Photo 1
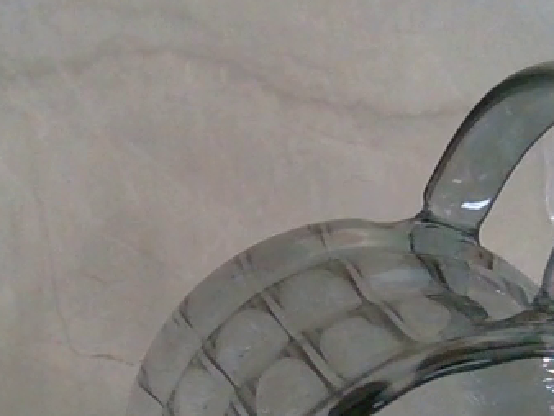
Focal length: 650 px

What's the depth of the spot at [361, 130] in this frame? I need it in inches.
11.2

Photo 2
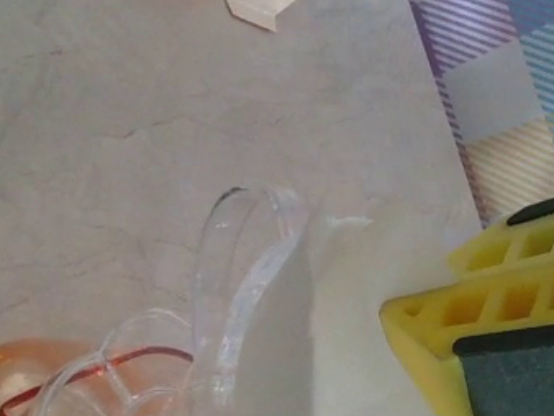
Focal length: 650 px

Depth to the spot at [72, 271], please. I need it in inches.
11.3

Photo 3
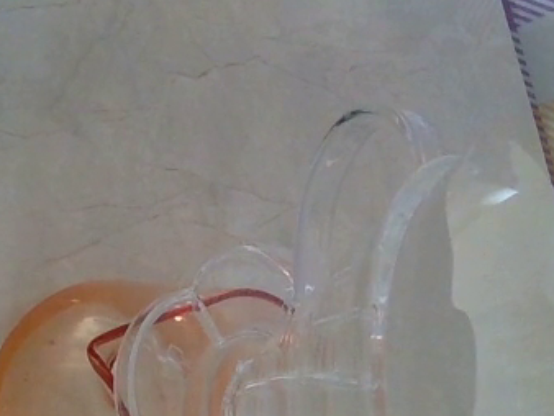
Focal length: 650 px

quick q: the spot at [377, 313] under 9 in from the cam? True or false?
True

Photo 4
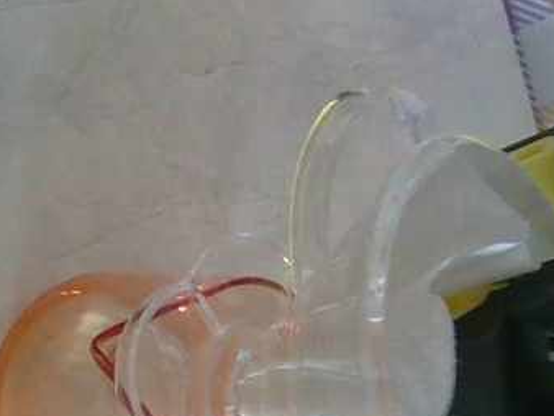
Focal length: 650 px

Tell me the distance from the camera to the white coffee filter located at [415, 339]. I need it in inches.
3.8

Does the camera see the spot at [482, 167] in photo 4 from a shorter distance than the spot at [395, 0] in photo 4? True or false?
True

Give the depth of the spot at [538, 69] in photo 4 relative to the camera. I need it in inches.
28.8

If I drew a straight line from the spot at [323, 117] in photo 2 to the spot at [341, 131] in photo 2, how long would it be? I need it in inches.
1.0

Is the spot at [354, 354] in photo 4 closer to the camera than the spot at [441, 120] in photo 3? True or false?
True

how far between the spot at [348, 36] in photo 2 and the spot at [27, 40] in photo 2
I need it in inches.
13.1

